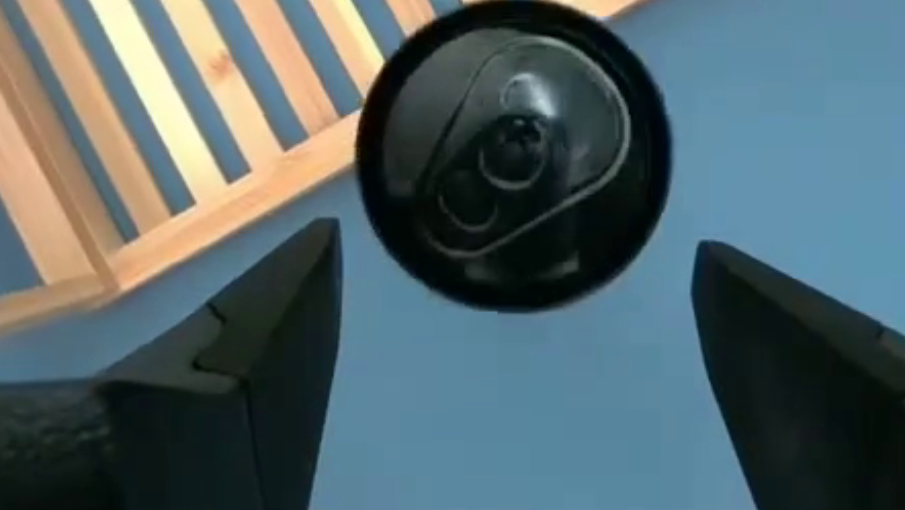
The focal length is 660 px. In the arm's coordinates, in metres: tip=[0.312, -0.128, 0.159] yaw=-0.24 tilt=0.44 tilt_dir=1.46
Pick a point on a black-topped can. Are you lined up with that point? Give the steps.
Black-topped can: pixel (514, 156)
Where the gripper would land: (540, 267)
Gap right in the picture ≈ -0.005 m
Gap up in the picture ≈ 0.019 m
Picture right, in the arm's axes = (cos(yaw), sin(yaw)) = (cos(-0.24), sin(-0.24)) = (0.971, -0.238)
Picture up, in the arm's axes = (-sin(yaw), cos(yaw)) = (0.238, 0.971)
Move = gap right · picture right + gap up · picture up = -0.005 · (0.971, -0.238) + 0.019 · (0.238, 0.971) = (0.000, 0.020) m
New position = tip + move = (0.312, -0.128) + (0.000, 0.020) = (0.312, -0.108) m
Distance to move = √(0.000² + 0.020²) = 0.02000 m
Lined up (within 0.02 m)? 0.02000 ≥ 0.02, so no
